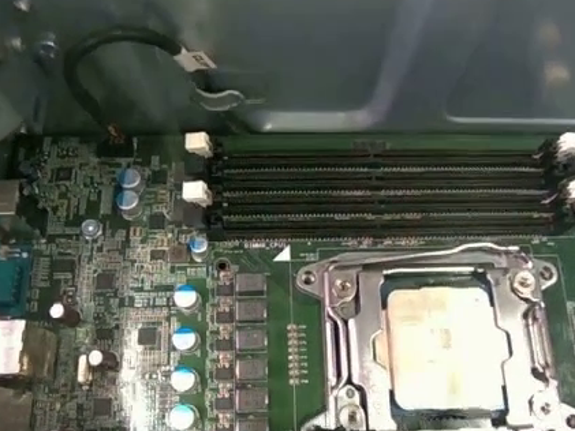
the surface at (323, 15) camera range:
0.18 m
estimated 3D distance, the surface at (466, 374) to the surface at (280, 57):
0.13 m
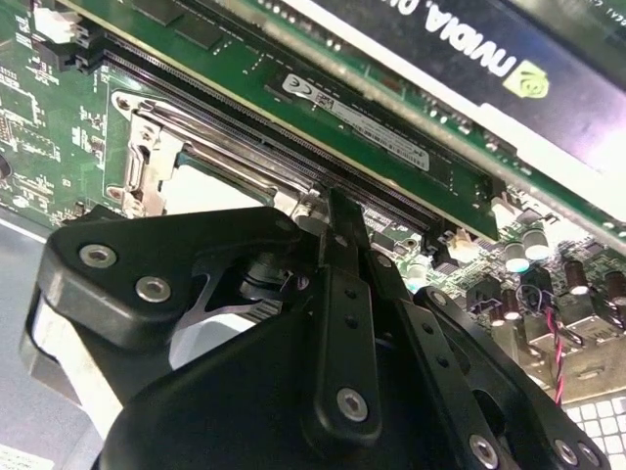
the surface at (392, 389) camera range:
0.08 m
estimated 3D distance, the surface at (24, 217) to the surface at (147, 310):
0.21 m
